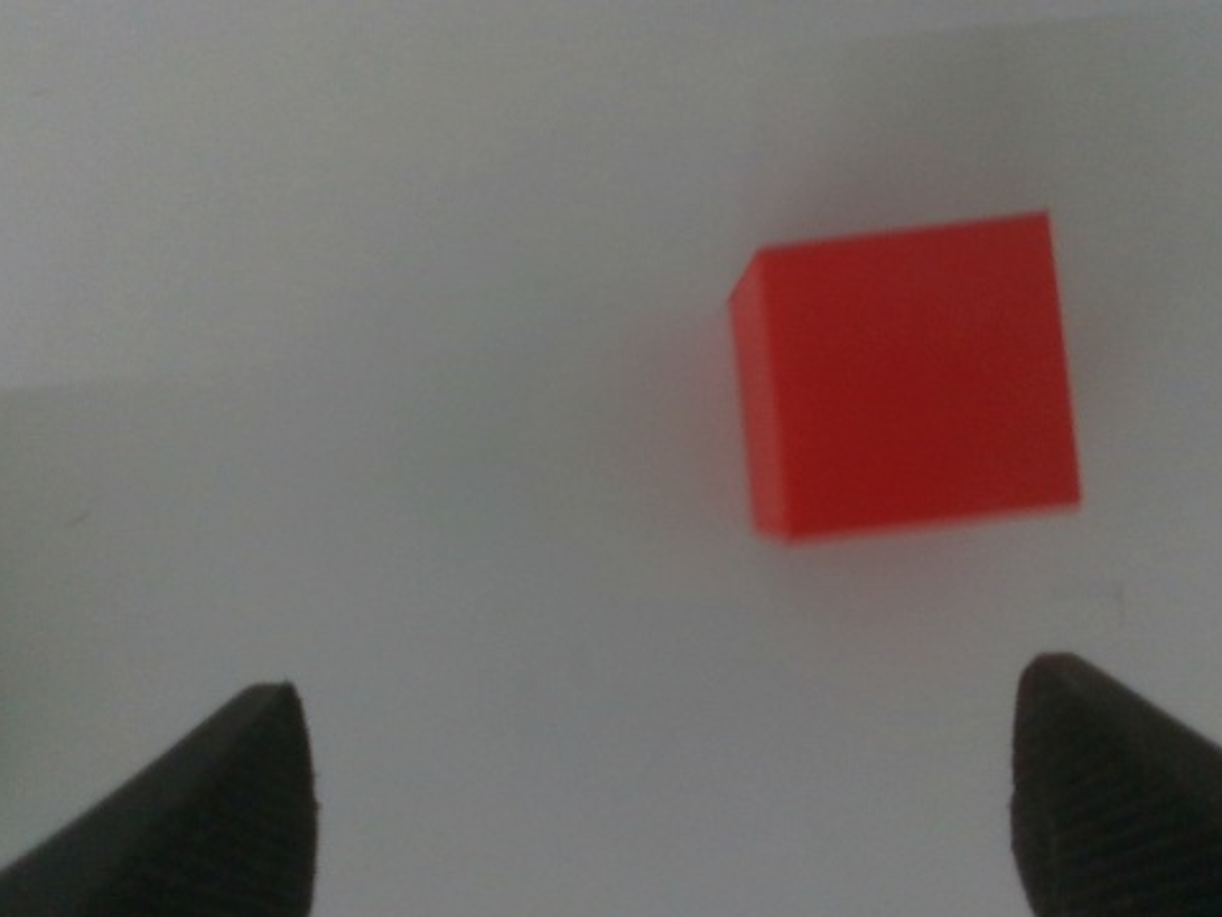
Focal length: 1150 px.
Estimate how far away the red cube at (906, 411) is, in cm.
20.1
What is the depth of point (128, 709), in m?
0.25
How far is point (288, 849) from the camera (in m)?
0.11
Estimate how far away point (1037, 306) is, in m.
0.20
